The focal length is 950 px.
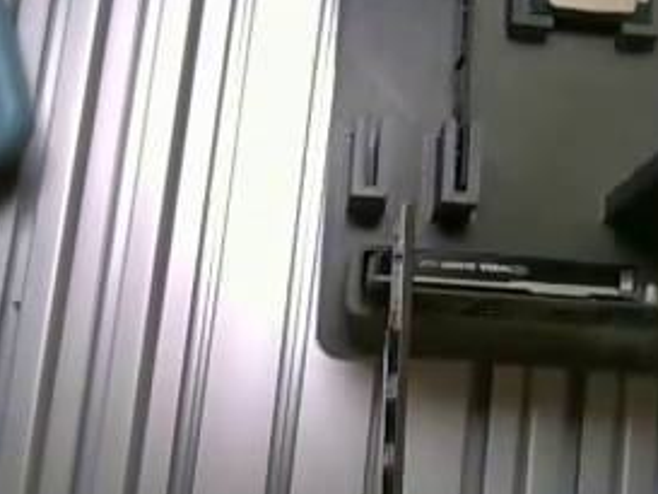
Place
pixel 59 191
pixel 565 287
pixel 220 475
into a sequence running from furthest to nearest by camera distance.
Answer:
pixel 59 191 > pixel 220 475 > pixel 565 287

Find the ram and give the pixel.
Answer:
(394, 389)

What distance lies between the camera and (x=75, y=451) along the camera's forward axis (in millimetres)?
373

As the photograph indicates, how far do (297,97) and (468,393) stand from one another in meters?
0.146

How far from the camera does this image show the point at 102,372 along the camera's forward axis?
15.08 inches

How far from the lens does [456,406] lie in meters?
0.390

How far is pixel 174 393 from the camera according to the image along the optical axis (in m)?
0.383

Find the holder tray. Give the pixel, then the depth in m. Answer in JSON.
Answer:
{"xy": [548, 148], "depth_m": 0.409}

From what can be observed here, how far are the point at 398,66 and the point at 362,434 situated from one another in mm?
157

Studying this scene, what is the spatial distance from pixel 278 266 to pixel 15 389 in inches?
4.68

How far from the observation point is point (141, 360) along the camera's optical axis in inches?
15.17

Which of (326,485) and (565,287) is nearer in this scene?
(565,287)

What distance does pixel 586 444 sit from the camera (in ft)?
1.275

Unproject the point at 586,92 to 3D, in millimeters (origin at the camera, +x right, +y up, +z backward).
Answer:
(110, 65, -417)

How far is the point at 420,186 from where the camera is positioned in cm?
40.1

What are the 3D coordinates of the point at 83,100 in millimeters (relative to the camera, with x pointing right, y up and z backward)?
(-105, 62, -412)

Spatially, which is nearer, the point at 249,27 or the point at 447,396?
the point at 447,396

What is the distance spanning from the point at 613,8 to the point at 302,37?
0.132 metres

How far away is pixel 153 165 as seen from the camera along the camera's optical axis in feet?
1.337
